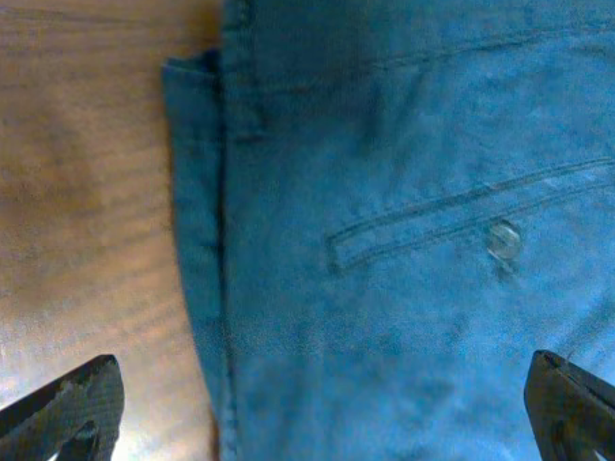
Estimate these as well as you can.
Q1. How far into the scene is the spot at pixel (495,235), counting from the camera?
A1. Looks like 18.3 cm.

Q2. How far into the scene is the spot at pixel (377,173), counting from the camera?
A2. Looks like 16.3 cm.

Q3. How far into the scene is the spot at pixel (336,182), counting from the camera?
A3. Looks like 15.8 cm.

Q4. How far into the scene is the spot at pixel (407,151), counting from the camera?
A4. Looks like 16.6 cm.

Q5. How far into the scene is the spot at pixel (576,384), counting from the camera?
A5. Looks like 7.6 cm.

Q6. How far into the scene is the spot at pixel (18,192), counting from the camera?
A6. Looks like 12.2 cm.

